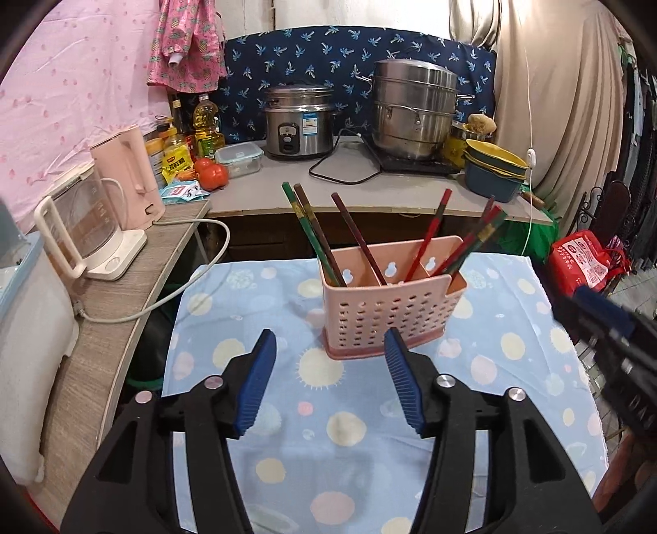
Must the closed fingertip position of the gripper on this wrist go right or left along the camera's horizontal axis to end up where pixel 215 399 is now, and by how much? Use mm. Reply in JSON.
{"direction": "left", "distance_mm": 35}

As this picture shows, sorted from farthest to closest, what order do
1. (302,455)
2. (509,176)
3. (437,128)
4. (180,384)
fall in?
1. (437,128)
2. (509,176)
3. (180,384)
4. (302,455)

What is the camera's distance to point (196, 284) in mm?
435

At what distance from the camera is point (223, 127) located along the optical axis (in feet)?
3.207

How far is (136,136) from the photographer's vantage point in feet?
1.109

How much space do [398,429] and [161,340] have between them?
530 millimetres

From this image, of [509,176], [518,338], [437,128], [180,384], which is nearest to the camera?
[180,384]

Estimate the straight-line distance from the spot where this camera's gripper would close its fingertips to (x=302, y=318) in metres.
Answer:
0.262

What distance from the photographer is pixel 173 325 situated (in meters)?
0.549

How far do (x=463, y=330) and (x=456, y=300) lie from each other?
92mm

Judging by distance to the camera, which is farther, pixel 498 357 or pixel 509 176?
pixel 509 176

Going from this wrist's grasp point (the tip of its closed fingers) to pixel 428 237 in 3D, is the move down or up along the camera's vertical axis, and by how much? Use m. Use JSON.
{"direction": "up", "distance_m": 0.070}

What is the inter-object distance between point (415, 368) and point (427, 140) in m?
0.772

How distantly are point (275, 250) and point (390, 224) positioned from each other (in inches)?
14.61

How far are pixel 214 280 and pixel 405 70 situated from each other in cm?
72.5

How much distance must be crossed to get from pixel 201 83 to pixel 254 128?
33.9cm

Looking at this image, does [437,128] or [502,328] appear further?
[437,128]

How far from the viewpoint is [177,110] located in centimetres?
67.3

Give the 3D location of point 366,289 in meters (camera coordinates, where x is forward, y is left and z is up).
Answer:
(0.240, -0.036, -0.022)

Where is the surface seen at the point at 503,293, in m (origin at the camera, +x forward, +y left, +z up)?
(0.406, -0.340, -0.053)

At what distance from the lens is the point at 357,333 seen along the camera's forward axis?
30.0 cm

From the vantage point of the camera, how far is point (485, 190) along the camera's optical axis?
2.116ft

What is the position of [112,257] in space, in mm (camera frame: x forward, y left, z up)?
(364, 427, 17)

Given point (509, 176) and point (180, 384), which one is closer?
point (180, 384)

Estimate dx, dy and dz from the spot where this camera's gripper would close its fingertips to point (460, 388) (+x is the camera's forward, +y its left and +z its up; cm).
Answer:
(-6.3, -4.3, -0.5)

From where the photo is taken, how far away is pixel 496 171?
0.570m

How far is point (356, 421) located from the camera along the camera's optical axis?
0.267m
